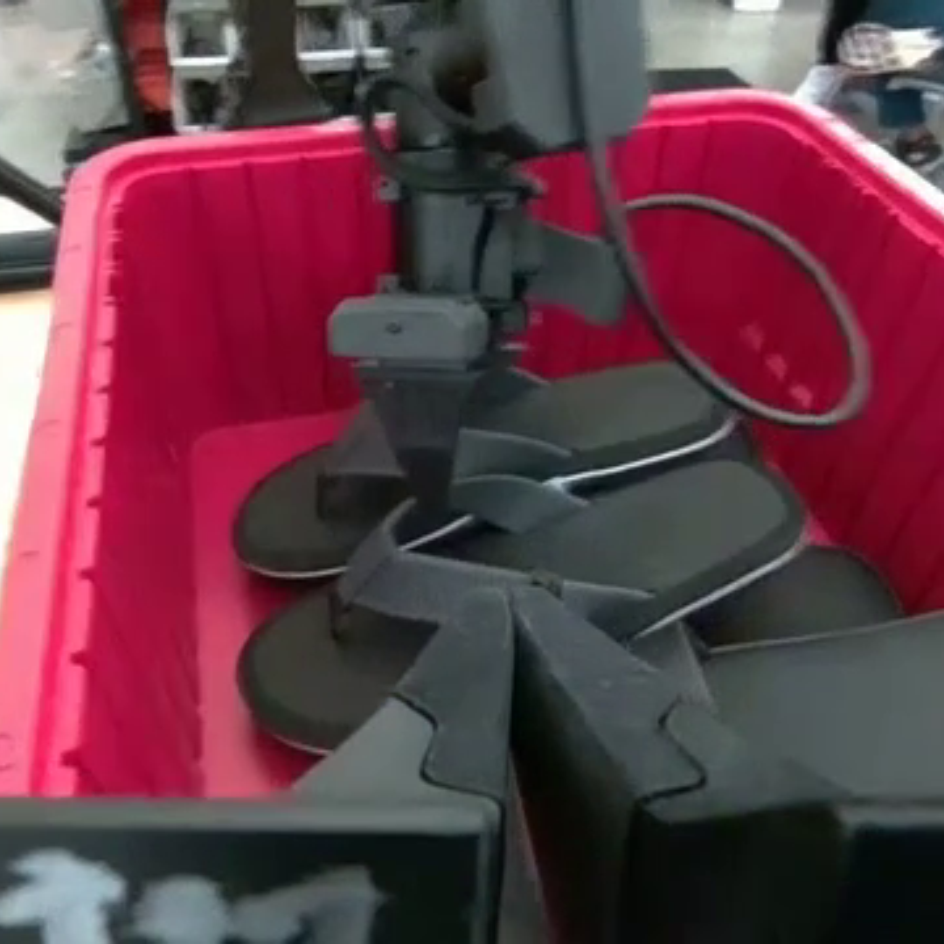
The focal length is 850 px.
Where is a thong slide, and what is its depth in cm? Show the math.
Location: (641, 549)
Endpoints: (239, 673), (780, 479)
Span in pixels = √((780 − 239)² + (673 − 479)²) = 575 px
Actual span ≈ 28.7 cm
Depth = focal length × actual span ÷ span in pixels = 850 × 28.7 ÷ 575 = 42.4 cm
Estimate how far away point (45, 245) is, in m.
0.762
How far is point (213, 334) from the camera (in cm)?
54.8
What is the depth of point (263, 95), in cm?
64.9
